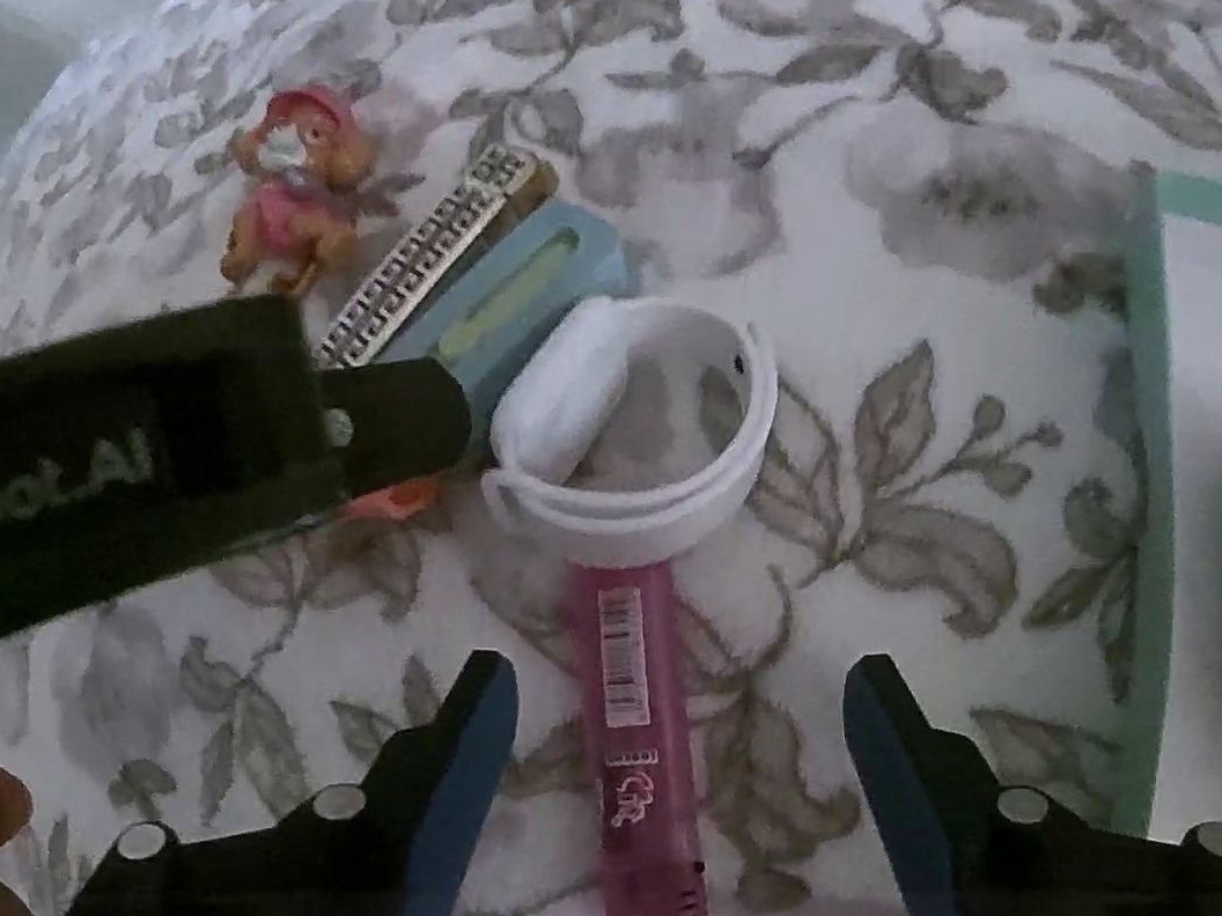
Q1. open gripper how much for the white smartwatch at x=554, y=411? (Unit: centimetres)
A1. ~4.8 cm

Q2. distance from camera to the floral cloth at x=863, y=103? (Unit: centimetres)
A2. ~17.7 cm

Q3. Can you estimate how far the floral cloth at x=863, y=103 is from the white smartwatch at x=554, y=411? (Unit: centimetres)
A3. ~12.9 cm

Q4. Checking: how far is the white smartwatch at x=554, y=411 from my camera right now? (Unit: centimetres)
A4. ~13.1 cm

